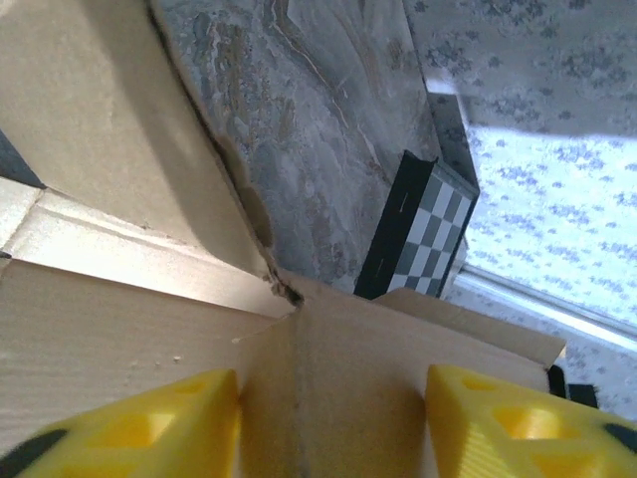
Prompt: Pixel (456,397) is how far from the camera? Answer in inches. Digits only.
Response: 2.8

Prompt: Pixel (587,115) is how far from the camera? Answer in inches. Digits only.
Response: 14.2

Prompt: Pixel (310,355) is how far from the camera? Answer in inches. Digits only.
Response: 3.4

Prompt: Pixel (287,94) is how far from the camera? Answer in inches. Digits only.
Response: 11.5

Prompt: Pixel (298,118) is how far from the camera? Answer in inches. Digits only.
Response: 12.2

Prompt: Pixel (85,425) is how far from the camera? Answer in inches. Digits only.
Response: 2.6

